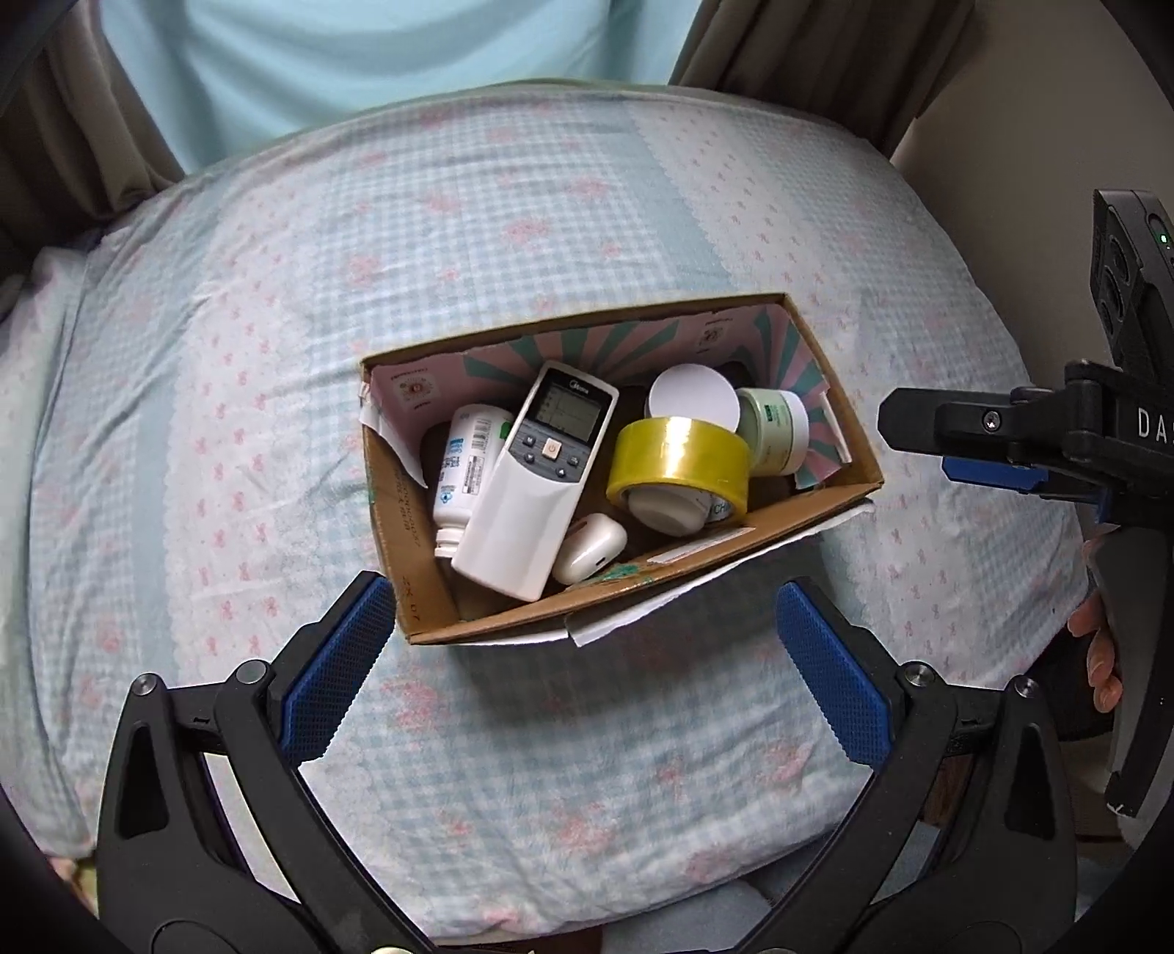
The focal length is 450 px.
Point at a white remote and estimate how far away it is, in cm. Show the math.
Pixel: (535, 483)
Endpoints: (496, 462), (579, 499)
Apparent size = sqrt((579 - 496)^2 + (499 - 462)^2) = 91 px
Actual size ≈ 5.7 cm
Distance = focal length * actual size / apparent size = 450 * 5.7 / 91 = 28.2 cm
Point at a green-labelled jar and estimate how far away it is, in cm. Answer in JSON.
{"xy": [773, 430], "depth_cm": 30.8}
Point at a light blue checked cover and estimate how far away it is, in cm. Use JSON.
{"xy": [513, 257], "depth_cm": 41.8}
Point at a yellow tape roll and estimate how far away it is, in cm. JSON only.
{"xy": [678, 458], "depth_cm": 27.1}
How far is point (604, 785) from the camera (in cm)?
26.1
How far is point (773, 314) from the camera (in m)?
0.33
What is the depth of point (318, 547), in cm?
30.0
